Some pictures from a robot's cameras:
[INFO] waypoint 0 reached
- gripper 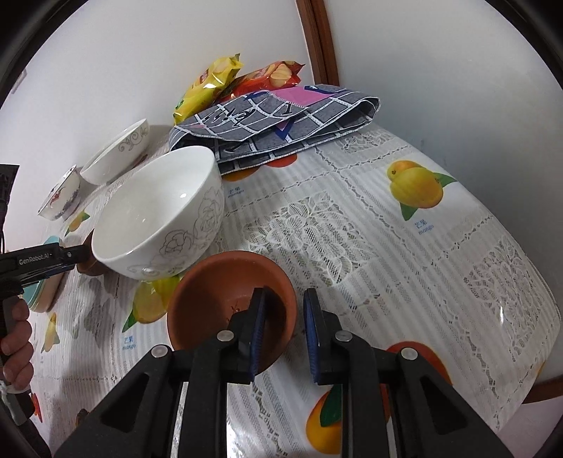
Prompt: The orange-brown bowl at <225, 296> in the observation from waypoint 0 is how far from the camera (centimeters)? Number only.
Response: 12.3

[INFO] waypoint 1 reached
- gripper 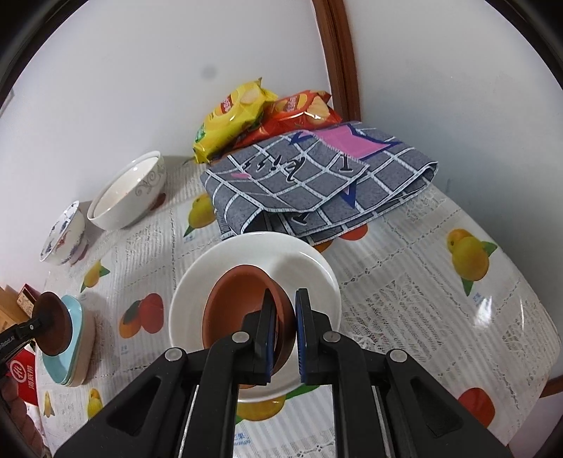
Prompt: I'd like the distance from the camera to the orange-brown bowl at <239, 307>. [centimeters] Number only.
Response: 13.4

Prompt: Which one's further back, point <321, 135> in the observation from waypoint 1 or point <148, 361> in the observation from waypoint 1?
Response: point <321, 135> in the observation from waypoint 1

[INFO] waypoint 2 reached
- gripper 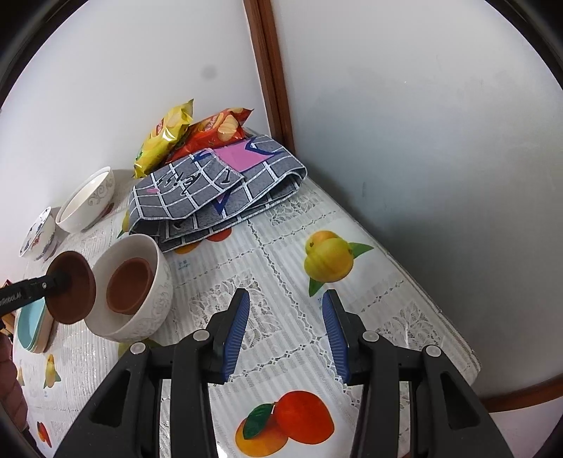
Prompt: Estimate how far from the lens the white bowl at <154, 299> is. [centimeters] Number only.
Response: 15.7

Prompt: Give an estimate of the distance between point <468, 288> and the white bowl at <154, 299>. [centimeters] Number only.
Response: 39.8

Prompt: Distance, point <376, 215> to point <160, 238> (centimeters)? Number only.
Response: 37.7

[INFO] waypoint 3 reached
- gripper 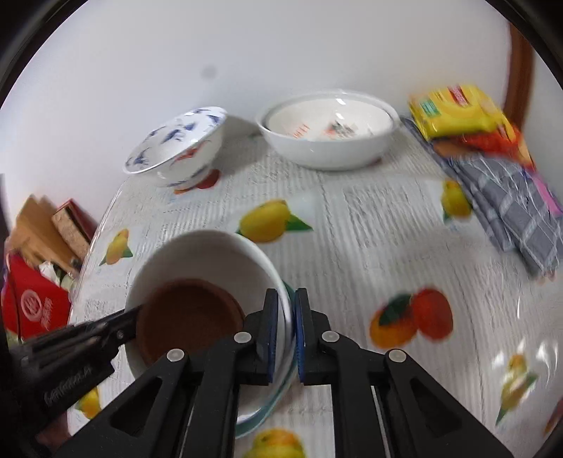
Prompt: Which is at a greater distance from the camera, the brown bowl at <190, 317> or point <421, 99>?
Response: point <421, 99>

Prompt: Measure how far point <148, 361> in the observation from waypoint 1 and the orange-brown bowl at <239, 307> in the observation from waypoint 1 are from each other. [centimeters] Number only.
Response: 15.0

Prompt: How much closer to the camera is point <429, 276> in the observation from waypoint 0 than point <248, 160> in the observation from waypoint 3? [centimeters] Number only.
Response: 20.4

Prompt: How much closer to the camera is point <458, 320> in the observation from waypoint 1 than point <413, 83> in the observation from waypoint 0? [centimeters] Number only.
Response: 11.3

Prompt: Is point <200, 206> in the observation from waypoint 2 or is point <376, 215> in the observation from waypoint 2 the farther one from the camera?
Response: point <376, 215> in the observation from waypoint 2

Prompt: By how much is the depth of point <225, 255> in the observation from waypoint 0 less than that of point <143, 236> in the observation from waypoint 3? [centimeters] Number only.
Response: 14.5

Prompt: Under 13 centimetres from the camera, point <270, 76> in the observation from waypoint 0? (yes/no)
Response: no

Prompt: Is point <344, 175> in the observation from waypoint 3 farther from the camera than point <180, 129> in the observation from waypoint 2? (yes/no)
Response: no

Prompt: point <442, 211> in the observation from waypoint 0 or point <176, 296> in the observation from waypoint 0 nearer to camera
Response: point <176, 296> in the observation from waypoint 0

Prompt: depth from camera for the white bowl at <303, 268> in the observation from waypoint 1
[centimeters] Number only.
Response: 15.5

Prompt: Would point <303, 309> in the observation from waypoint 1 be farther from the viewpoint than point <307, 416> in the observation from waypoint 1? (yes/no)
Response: no

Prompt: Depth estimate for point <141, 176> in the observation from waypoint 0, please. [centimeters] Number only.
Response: 17.1

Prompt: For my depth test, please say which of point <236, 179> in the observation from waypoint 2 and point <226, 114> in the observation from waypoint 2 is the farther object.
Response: point <226, 114> in the observation from waypoint 2

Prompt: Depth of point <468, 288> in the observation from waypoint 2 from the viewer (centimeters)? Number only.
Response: 23.7

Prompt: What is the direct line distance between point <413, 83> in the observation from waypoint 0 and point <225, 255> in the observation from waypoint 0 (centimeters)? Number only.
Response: 39.8

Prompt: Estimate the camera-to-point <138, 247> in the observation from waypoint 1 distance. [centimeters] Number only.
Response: 28.4

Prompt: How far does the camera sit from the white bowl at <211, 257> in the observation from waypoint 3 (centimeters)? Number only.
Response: 14.2

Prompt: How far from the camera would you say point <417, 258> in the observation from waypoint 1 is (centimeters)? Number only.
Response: 18.7

